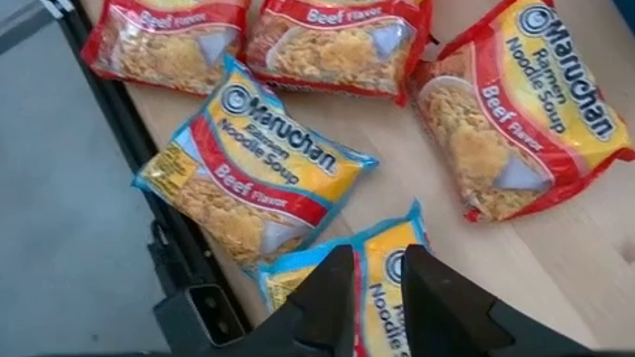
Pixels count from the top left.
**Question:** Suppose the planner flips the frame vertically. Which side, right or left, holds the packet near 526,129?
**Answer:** right

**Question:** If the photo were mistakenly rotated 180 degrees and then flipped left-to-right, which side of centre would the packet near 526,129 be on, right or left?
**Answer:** right

